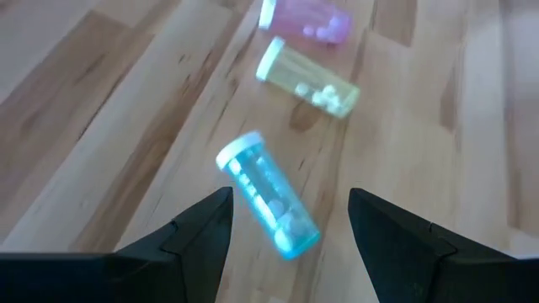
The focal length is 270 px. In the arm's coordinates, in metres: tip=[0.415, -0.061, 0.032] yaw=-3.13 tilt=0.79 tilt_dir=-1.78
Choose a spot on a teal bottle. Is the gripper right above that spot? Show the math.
Teal bottle: pixel (269, 195)
Where the gripper would land: (278, 216)
Gap right in the image ≈ -0.004 m
Gap up in the image ≈ 0.010 m
Image right, in the arm's axes = (cos(yaw), sin(yaw)) = (cos(-3.13), sin(-3.13)) = (-1.000, -0.012)
Image up, in the arm's axes = (-sin(yaw), cos(yaw)) = (0.012, -1.000)
Move = gap right * image right + gap up * image up = -0.004 * (-1.000, -0.012) + 0.010 * (0.012, -1.000) = (0.004, -0.010) m
Goal = tip + move = (0.415, -0.061) + (0.004, -0.010) = (0.419, -0.071) m
Length of the move = sqrt(0.004^2 + (-0.010)^2) = 0.011 m
Lined up (within 0.02 m)? 0.011 < 0.02, so yes
